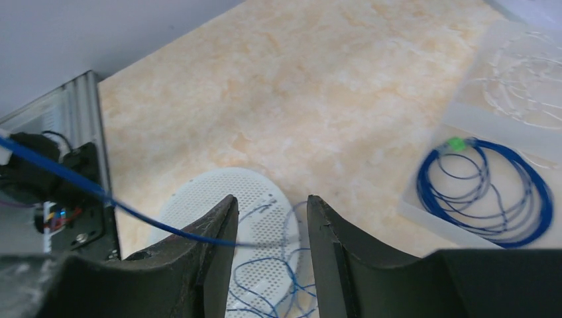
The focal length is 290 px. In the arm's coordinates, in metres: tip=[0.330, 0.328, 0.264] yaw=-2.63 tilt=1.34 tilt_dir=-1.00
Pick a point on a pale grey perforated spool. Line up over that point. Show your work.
Pale grey perforated spool: at (268, 224)
Where the gripper would land: (319, 261)
Error right in the image ≈ -0.052 m
Error up in the image ≈ 0.034 m
Image right, in the arm's axes = (cos(yaw), sin(yaw)) = (cos(-2.63), sin(-2.63)) = (-0.872, -0.490)
Image up, in the arm's axes = (-sin(yaw), cos(yaw)) = (0.490, -0.872)
Move = error right * image right + error up * image up = -0.052 * (-0.872, -0.490) + 0.034 * (0.490, -0.872) = (0.062, -0.004) m
Target = tip + move = (0.330, 0.328) + (0.062, -0.004) = (0.392, 0.324) m
Distance to move = sqrt(0.062^2 + (-0.004)^2) = 0.062 m
Lined up to begin with (within 0.02 m)? 0.062 >= 0.02, so no
